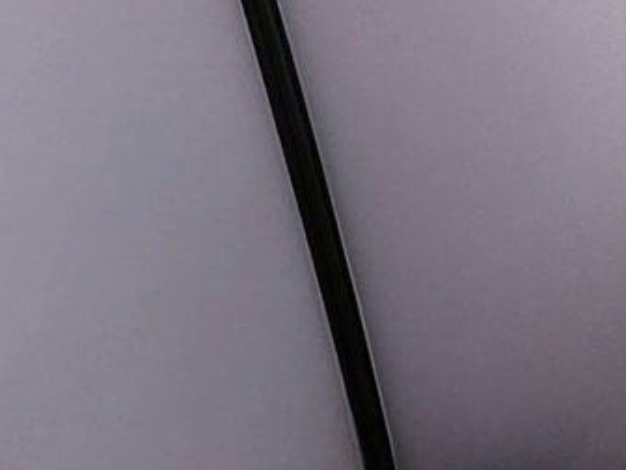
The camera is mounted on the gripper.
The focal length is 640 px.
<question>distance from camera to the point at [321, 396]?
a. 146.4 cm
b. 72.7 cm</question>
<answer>b</answer>
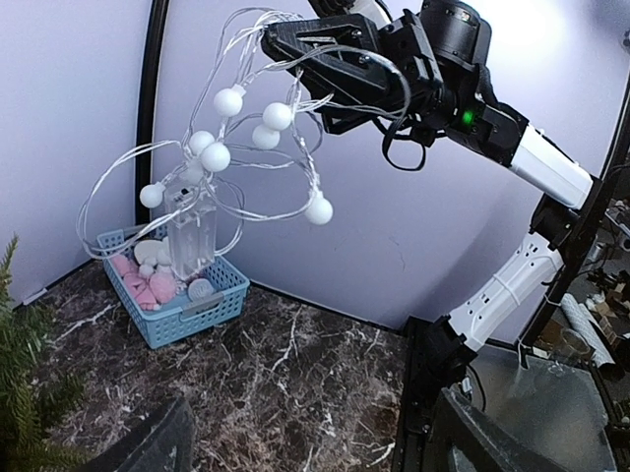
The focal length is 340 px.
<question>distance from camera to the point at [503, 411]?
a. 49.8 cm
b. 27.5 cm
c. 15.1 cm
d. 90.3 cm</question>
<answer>a</answer>
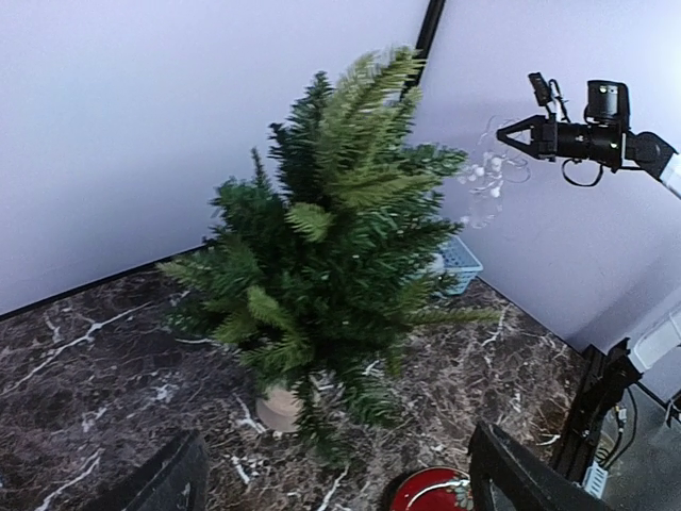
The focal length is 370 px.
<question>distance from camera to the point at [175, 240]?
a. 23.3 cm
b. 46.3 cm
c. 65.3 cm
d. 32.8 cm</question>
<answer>c</answer>
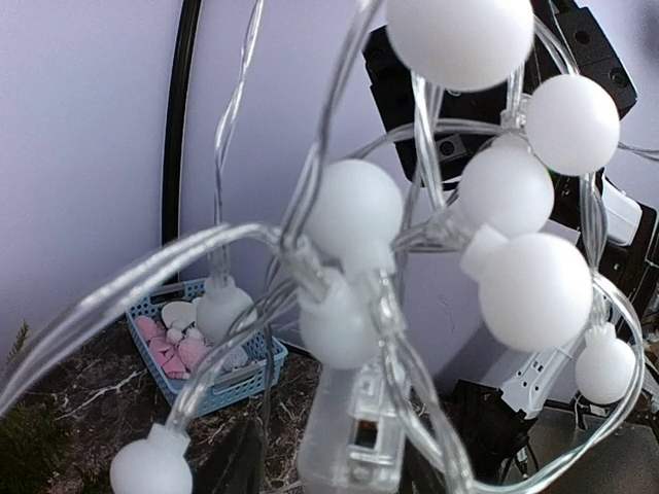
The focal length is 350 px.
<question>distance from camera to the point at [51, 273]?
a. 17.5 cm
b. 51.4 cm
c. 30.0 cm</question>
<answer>b</answer>
